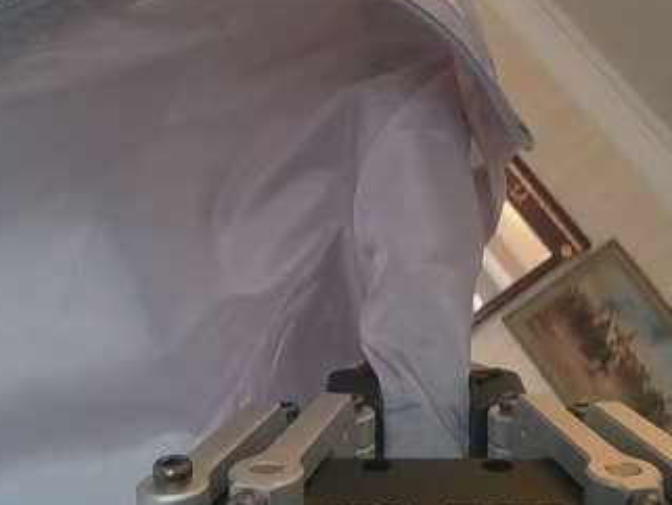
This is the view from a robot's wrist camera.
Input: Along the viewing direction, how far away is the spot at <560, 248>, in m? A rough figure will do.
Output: 3.6
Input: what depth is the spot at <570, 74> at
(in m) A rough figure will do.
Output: 3.8
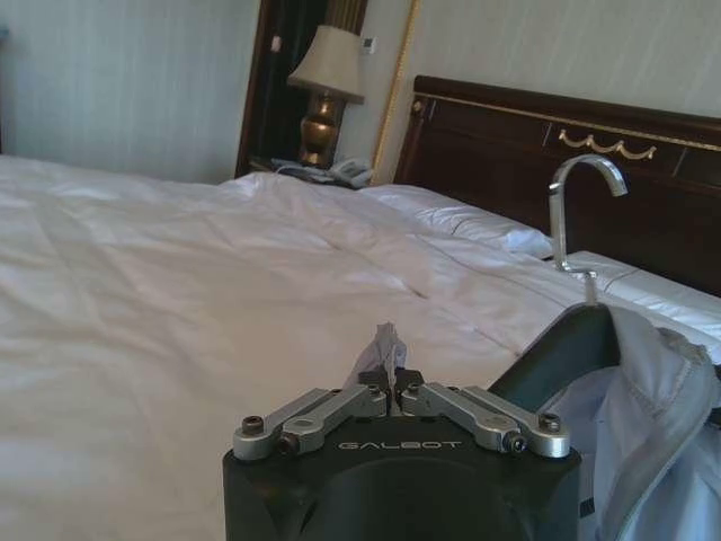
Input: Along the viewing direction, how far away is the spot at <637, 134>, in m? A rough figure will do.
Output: 1.6
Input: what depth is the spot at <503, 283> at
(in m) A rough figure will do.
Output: 1.0
